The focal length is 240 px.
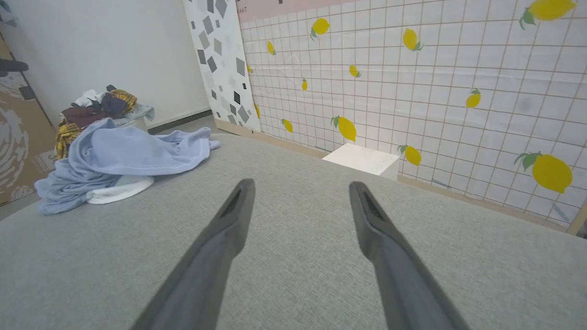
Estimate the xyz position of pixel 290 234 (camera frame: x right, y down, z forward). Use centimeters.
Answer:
(-0.3, 7.0, 23.8)

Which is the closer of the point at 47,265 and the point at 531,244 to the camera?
the point at 531,244

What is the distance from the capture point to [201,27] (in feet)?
4.032

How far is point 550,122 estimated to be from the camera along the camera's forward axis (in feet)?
1.563

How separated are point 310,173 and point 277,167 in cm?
5.9

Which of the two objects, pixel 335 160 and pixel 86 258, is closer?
pixel 86 258

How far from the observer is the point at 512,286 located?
0.556 ft

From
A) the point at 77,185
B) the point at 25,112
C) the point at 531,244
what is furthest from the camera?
the point at 25,112

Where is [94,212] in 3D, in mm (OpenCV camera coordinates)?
(-277, 66, 322)

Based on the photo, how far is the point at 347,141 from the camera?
0.890 m

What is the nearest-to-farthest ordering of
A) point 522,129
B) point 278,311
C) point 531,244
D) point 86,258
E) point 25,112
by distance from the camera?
point 278,311 → point 531,244 → point 86,258 → point 522,129 → point 25,112

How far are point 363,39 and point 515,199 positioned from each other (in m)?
0.582

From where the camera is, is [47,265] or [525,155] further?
[525,155]

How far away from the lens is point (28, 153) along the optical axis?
113.2 cm

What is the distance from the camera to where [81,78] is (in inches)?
53.35

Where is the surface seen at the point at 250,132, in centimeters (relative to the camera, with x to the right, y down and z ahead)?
(-24.2, -18.3, 135.4)

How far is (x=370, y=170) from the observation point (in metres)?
0.720

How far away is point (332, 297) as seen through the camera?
178 mm

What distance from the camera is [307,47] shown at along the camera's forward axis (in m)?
0.836

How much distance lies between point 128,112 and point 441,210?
1465 millimetres

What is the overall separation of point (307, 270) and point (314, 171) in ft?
0.546

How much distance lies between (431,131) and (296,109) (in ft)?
1.729

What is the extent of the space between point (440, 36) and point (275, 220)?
600 mm
